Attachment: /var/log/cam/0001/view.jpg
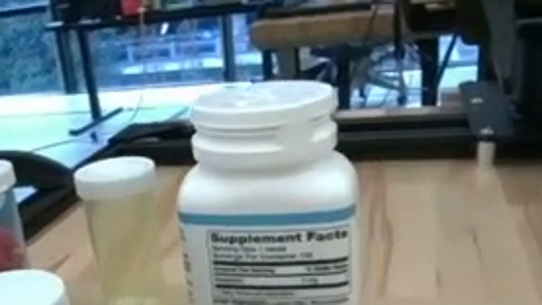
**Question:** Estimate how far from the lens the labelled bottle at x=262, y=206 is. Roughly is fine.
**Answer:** About 169 mm.

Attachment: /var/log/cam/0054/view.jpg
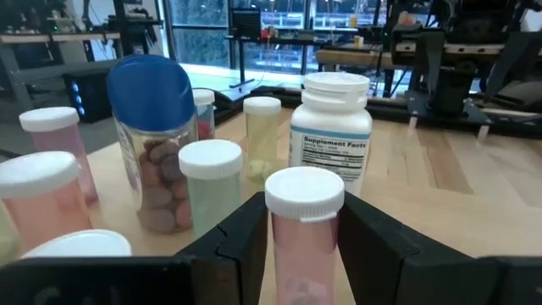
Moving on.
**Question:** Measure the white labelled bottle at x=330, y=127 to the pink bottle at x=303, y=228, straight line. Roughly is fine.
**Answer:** About 87 mm.

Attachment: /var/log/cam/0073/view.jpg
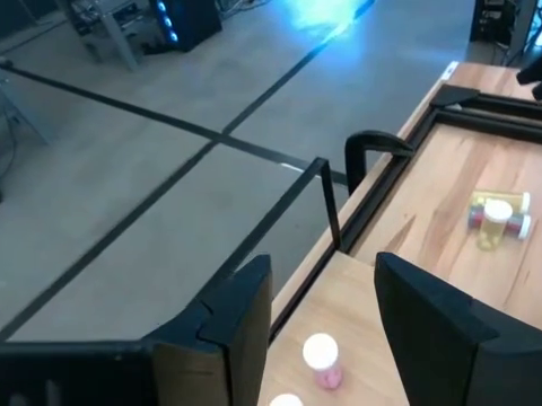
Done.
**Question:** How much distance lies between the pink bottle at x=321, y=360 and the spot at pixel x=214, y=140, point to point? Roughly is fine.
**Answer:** About 2054 mm.

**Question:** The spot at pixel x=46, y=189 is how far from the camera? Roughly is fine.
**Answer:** About 2231 mm.

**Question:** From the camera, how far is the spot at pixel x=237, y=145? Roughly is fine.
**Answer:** About 2139 mm.

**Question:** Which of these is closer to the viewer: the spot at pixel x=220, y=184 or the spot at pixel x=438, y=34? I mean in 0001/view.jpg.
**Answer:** The spot at pixel x=220, y=184.

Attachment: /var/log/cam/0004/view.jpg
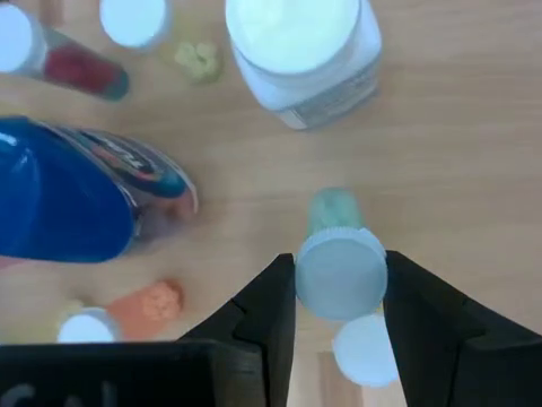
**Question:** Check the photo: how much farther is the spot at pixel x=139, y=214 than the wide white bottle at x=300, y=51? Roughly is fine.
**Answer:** About 40 mm.

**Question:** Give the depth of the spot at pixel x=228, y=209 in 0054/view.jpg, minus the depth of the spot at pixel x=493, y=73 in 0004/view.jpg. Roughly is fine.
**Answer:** -39 mm.

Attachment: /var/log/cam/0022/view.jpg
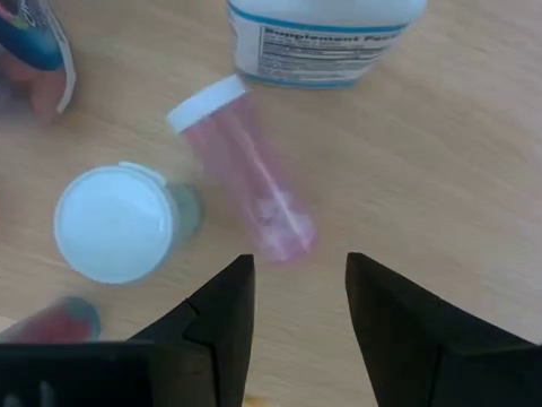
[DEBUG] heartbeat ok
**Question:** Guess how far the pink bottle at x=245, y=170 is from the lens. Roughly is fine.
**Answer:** About 139 mm.

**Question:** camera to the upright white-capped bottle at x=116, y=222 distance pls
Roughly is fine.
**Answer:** About 75 mm.

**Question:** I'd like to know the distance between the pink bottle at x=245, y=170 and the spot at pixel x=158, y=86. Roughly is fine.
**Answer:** About 46 mm.

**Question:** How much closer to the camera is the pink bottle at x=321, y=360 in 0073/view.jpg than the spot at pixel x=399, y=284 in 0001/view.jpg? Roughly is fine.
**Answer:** 75 mm.

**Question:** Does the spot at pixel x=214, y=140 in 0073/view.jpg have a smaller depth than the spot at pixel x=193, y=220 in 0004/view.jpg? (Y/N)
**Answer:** N.

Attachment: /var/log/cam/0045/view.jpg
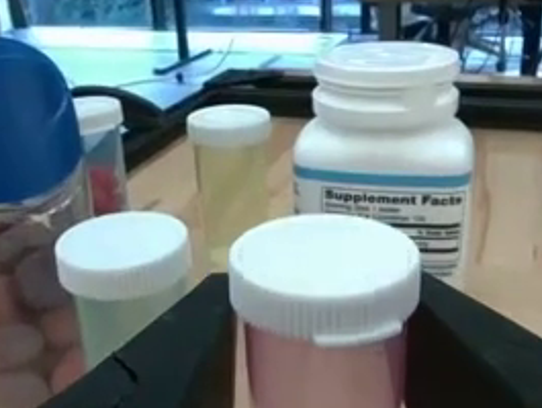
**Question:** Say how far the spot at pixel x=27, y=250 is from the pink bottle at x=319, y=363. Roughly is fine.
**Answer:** About 88 mm.

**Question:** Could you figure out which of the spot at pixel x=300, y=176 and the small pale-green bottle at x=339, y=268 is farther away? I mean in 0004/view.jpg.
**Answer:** The spot at pixel x=300, y=176.

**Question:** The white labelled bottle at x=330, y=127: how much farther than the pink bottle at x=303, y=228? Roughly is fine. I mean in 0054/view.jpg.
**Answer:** About 74 mm.

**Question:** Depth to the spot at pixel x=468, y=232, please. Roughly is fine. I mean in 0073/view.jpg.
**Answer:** About 428 mm.

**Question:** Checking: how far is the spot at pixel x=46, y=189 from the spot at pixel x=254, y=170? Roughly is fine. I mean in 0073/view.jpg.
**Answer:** About 1283 mm.

